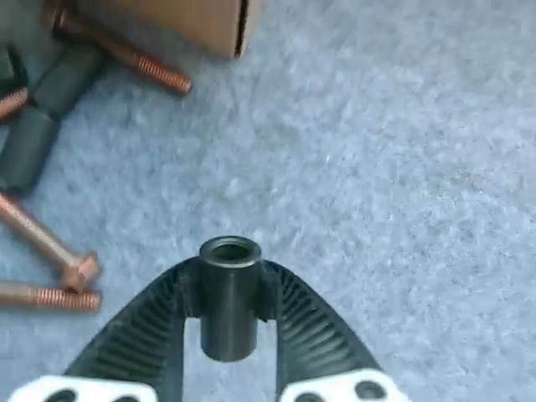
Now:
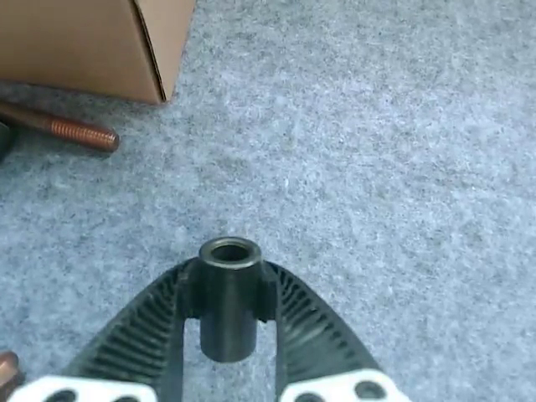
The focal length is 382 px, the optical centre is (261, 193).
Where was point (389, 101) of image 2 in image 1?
[434, 98]
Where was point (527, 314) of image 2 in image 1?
[486, 299]
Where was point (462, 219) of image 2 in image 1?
[463, 217]
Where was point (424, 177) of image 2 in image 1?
[442, 174]
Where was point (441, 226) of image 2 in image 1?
[444, 219]
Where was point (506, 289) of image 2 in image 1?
[479, 278]
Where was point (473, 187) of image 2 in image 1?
[481, 191]
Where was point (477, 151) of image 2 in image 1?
[495, 160]
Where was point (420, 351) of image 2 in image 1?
[397, 308]
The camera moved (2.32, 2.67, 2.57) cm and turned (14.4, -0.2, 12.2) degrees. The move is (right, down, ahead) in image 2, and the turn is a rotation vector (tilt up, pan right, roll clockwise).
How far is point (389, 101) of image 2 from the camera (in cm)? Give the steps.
Same point in image 1: (434, 98)
Lens distortion: small
Without the rotation = (434, 98) rotated by (-14.4, 0.2, -12.2) degrees = (415, 162)
Shift in y = 162 − 101 = 61 px
Pixels from centre = 162 − 193 = -31 px
Depth = (focal length × move down − pixels from centre × move ahead) ÷ shift = (382 × 2.67 − (-31) × 2.57) ÷ 61 = (1019.94 − (-79.67)) ÷ 61 = 1099.61 ÷ 61 = 18.0 cm
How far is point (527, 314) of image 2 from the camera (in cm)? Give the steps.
Same point in image 1: (486, 299)
Lens distortion: small
Without the rotation = (486, 299) rotated by (-14.4, 0.2, -12.2) degrees = (538, 354)
Shift in y = 354 − 314 = 40 px
Pixels from centre = 354 − 193 = 161 px
Depth = (focal length × move down − pixels from centre × move ahead) ÷ shift = (382 × 2.67 − 161 × 2.57) ÷ 40 = (1019.94 − 413.77) ÷ 40 = 606.17 ÷ 40 = 15.2 cm
